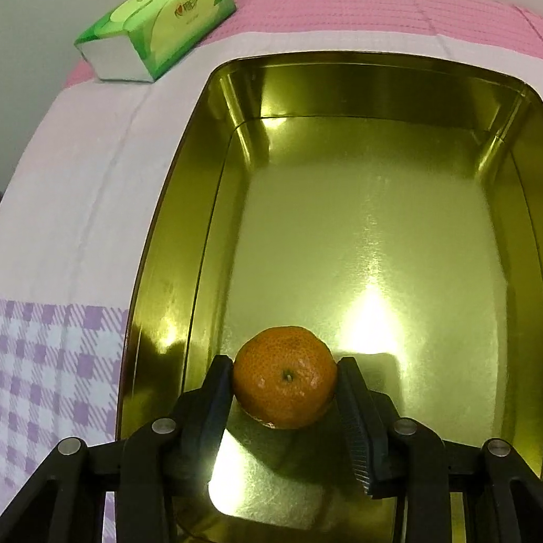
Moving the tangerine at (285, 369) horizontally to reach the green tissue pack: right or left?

left

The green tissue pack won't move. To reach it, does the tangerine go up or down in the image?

up

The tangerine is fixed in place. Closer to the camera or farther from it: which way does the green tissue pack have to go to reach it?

closer

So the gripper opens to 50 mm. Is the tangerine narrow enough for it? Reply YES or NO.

YES

